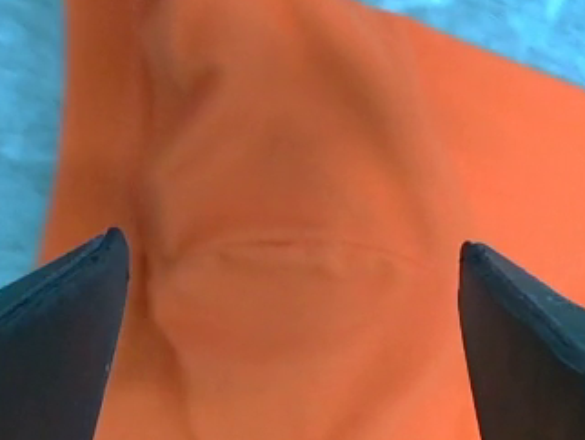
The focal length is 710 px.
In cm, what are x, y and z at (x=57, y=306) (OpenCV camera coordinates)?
(-3.7, 1.3, 11.4)

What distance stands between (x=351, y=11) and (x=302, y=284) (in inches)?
3.96

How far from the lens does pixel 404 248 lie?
0.275 m

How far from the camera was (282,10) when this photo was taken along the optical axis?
21.9cm

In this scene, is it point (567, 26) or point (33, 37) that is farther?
point (567, 26)

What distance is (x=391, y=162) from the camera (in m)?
0.257

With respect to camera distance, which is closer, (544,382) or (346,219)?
(544,382)

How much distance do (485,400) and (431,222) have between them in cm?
15.2

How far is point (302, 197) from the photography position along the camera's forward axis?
24.9 cm

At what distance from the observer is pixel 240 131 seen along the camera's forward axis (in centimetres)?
22.7

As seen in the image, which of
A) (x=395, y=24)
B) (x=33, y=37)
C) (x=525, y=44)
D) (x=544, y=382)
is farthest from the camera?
(x=525, y=44)

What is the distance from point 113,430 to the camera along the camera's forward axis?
0.862 ft

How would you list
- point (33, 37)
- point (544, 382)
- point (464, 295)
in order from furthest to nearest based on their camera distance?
point (33, 37)
point (464, 295)
point (544, 382)

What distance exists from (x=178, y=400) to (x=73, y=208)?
85mm

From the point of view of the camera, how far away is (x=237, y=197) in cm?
23.7

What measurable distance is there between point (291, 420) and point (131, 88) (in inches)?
5.88

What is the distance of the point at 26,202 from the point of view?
8.86 inches

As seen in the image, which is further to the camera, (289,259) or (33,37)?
(289,259)

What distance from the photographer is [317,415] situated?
296 millimetres

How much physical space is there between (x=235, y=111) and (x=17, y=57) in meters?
0.066

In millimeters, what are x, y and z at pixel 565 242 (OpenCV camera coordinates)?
(120, 10, 308)

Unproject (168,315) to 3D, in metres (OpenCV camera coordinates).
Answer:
(-0.042, 0.032, 0.248)
